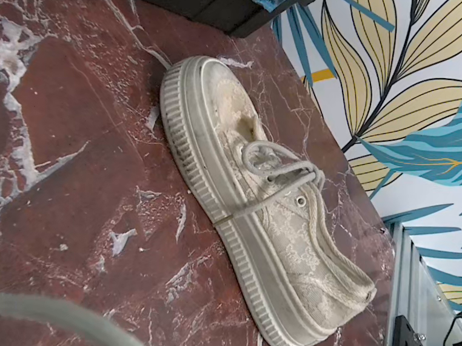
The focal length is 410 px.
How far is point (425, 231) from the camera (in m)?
0.726
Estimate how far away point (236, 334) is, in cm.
31.5
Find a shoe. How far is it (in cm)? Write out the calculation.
Location: (253, 185)
Edges: (194, 57), (331, 333)
Size in pixels = √((331 − 194)² + (333 − 57)²) = 308 px
Actual size ≈ 23.5 cm
Distance from the camera = focal length × actual size / size in pixels = 410 × 23.5 / 308 = 31.3 cm
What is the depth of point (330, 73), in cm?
69.0
